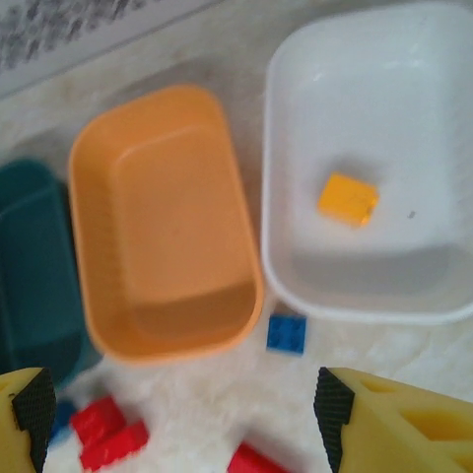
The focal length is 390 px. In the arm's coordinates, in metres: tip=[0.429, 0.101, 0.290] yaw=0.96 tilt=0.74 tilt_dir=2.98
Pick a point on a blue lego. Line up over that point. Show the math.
Blue lego: pixel (287, 329)
Going straight down, the gripper lands at: (295, 338)
Offset right in the picture ≈ -0.007 m
Offset up in the picture ≈ 0.008 m
Picture right, in the arm's axes = (cos(yaw), sin(yaw)) = (cos(0.96), sin(0.96)) = (0.574, 0.819)
Picture up, in the arm's axes = (-sin(yaw), cos(yaw)) = (-0.819, 0.574)
Move = offset right × picture right + offset up × picture up = -0.007 × (0.574, 0.819) + 0.008 × (-0.819, 0.574) = (-0.011, -0.001) m
Goal = tip + move = (0.429, 0.101) + (-0.011, -0.001) = (0.418, 0.100) m
Length of the move = √((-0.011)² + (-0.001)²) = 0.011 m
Lined up before moving (within 0.02 m)? 0.011 < 0.02, so yes
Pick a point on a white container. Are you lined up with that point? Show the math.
White container: pixel (381, 94)
Going straight down, the gripper lands at: (295, 338)
Offset right in the picture ≈ 0.090 m
Offset up in the picture ≈ 0.219 m
Picture right, in the arm's axes = (cos(yaw), sin(yaw)) = (cos(0.96), sin(0.96)) = (0.574, 0.819)
Picture up, in the arm's axes = (-sin(yaw), cos(yaw)) = (-0.819, 0.574)
Move = offset right × picture right + offset up × picture up = 0.090 × (0.574, 0.819) + 0.219 × (-0.819, 0.574) = (-0.128, 0.199) m
Goal = tip + move = (0.429, 0.101) + (-0.128, 0.199) = (0.301, 0.300) m
Length of the move = √((-0.128)² + 0.199²) = 0.237 m
Lined up (within 0.02 m)? 0.237 ≥ 0.02, so no
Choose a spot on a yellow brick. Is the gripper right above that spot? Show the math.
Yellow brick: pixel (348, 201)
Going straight down, the gripper lands at: (295, 338)
Offset right in the picture ≈ 0.051 m
Offset up in the picture ≈ 0.112 m
Picture right, in the arm's axes = (cos(yaw), sin(yaw)) = (cos(0.96), sin(0.96)) = (0.574, 0.819)
Picture up, in the arm's axes = (-sin(yaw), cos(yaw)) = (-0.819, 0.574)
Move = offset right × picture right + offset up × picture up = 0.051 × (0.574, 0.819) + 0.112 × (-0.819, 0.574) = (-0.062, 0.106) m
Goal = tip + move = (0.429, 0.101) + (-0.062, 0.106) = (0.367, 0.207) m
Length of the move = √((-0.062)² + 0.106²) = 0.123 m
Lined up (within 0.02 m)? 0.123 ≥ 0.02, so no
